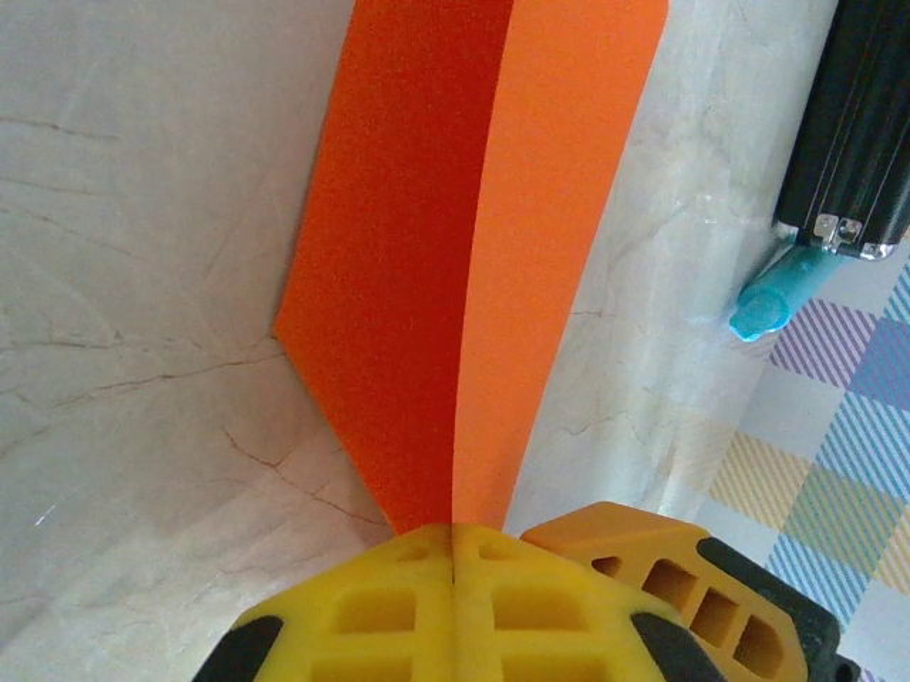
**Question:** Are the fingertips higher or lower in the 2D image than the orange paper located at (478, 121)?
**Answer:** Lower.

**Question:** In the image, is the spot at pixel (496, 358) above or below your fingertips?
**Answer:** Above.

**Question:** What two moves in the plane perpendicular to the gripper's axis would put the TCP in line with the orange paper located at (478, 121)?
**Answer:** Right 0.3 centimeters and up 6.7 centimeters.

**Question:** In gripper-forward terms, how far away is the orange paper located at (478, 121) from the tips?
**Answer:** 0.7 centimeters.

